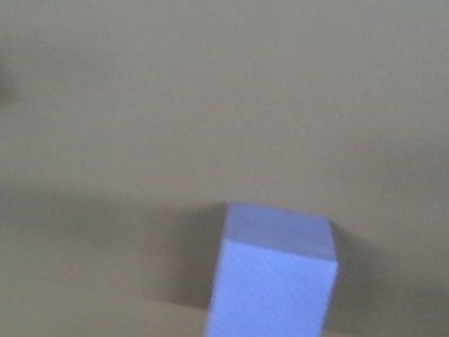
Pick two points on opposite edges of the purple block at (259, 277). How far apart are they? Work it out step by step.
Real span ≈ 6.1 cm
Opposite edges: (215, 269), (333, 292)
Apparent span = √((333 − 215)² + (292 − 269)²) = 120 px
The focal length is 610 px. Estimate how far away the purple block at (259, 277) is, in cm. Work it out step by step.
Distance = focal length × real span / apparent span = 610 × 6.1 / 120 = 31.0 cm
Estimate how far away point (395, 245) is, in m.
0.371
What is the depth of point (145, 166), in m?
0.354
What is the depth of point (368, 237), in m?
0.369
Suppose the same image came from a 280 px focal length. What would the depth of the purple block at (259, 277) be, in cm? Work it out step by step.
Distance = focal length × real span / apparent span = 280 × 6.1 / 120 = 14.2 cm
